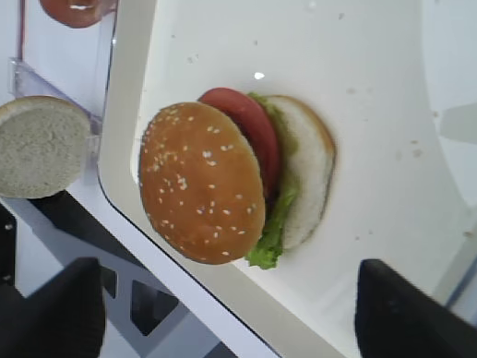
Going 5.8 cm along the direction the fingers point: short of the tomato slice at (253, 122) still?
yes

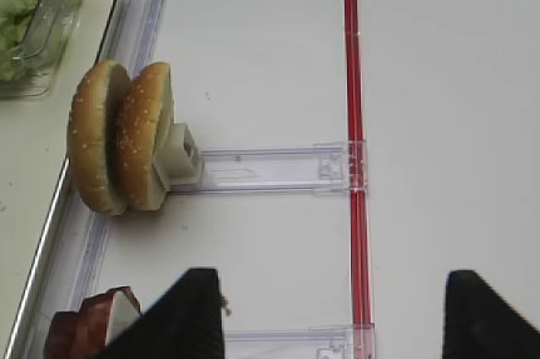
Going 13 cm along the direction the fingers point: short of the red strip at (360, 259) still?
yes

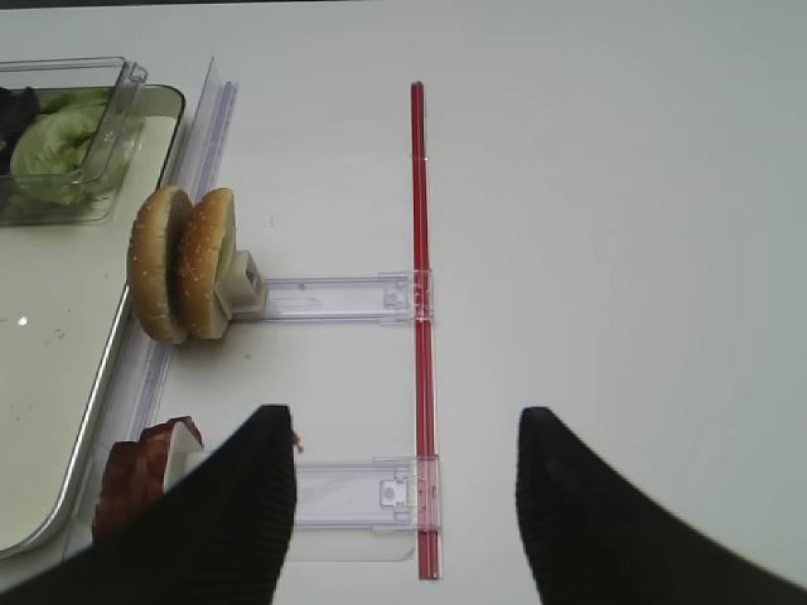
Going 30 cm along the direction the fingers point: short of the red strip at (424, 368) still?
no

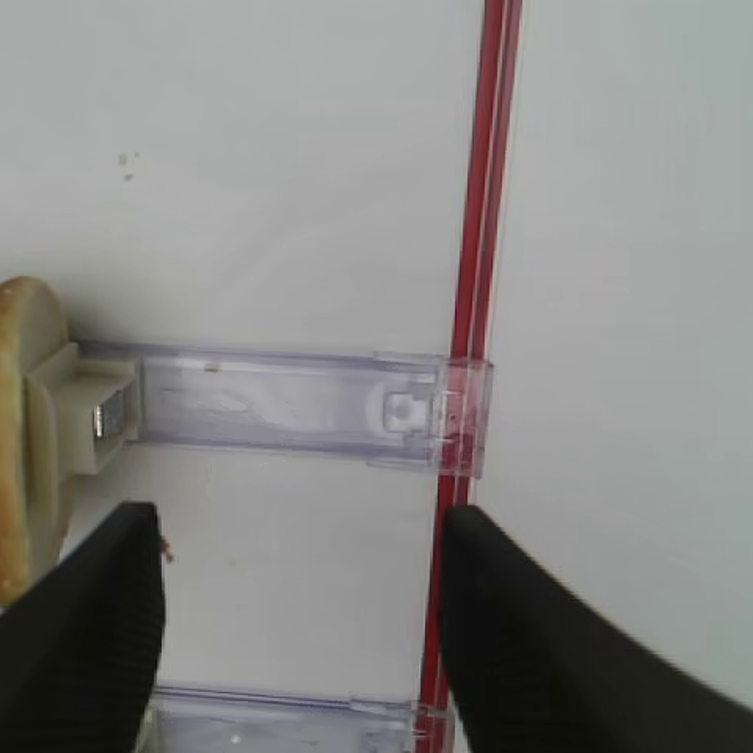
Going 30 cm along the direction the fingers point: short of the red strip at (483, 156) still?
no

